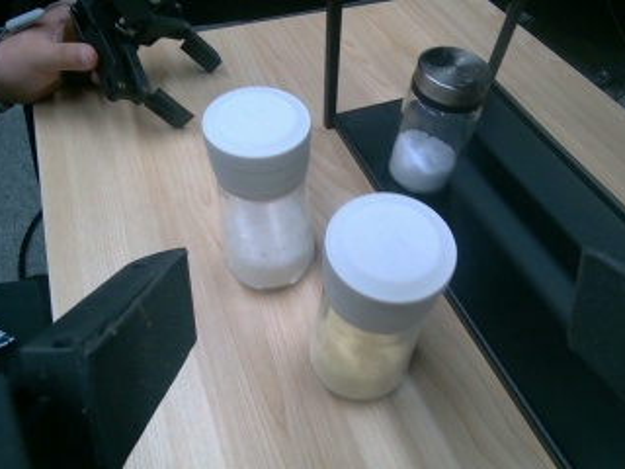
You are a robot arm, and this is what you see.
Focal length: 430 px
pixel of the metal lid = (x=452, y=79)
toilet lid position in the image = not in this picture
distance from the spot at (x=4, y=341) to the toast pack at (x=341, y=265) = can't see any toast pack
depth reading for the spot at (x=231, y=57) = 48.6 cm
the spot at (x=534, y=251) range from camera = 32.9 cm
